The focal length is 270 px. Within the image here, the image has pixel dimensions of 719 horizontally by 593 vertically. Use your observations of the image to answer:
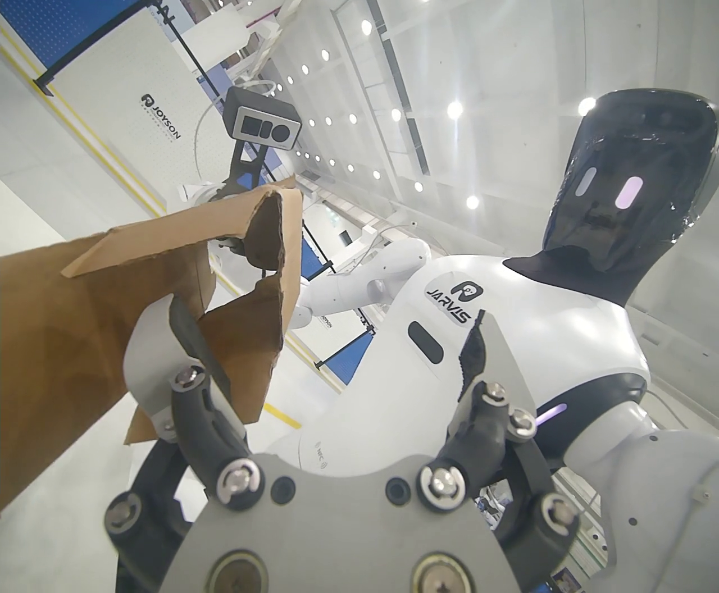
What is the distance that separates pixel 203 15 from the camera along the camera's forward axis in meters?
4.168

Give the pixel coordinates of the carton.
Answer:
(84, 315)

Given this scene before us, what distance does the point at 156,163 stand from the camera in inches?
94.03

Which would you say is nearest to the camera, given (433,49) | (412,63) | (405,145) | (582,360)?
(582,360)

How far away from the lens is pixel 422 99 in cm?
479.0

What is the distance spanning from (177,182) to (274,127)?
2906 mm

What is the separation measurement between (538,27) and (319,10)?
398.5 cm

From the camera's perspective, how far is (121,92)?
6.674 feet

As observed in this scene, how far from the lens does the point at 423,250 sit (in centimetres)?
49.4

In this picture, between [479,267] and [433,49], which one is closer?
[479,267]

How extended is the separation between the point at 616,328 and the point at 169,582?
399 millimetres

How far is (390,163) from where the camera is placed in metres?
6.282

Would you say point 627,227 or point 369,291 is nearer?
point 627,227

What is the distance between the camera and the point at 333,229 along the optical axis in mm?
7102

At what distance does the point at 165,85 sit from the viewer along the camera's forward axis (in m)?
2.102

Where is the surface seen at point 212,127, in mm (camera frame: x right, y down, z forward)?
(-1183, -1563, 2346)

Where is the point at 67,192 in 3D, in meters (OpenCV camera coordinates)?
(-1.694, -0.666, 1.517)

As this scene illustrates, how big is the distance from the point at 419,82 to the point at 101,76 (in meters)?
4.734
